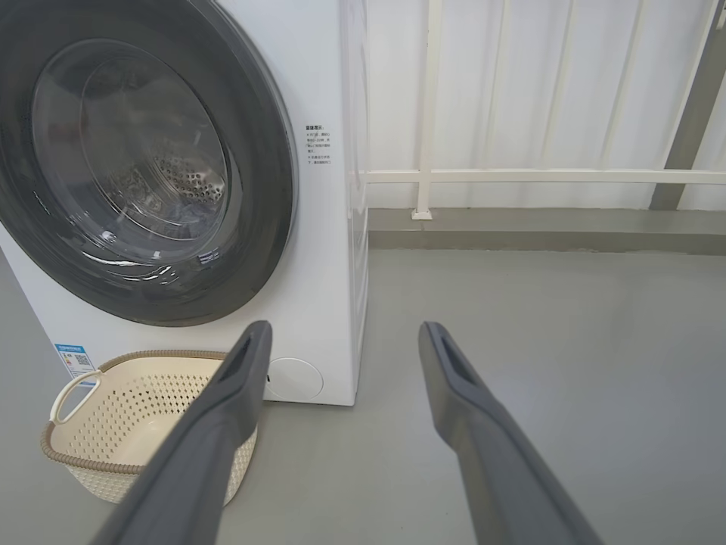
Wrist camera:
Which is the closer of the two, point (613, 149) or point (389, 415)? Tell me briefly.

Between point (613, 149) and point (389, 415), the one that comes first in depth is point (389, 415).

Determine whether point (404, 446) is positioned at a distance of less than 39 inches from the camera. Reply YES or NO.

YES.

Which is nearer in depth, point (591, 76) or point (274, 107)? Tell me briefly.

Checking point (591, 76) against point (274, 107), the one with less depth is point (274, 107).

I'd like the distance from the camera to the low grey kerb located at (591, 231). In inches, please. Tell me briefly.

The range from the camera to the low grey kerb located at (591, 231) is 48.1 inches.

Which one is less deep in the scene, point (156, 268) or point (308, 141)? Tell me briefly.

From the camera's viewpoint, the closer of point (156, 268) and point (308, 141) is point (308, 141).

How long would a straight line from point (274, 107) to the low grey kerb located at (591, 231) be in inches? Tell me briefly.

From point (274, 107) to the low grey kerb located at (591, 231) it is 45.6 inches.

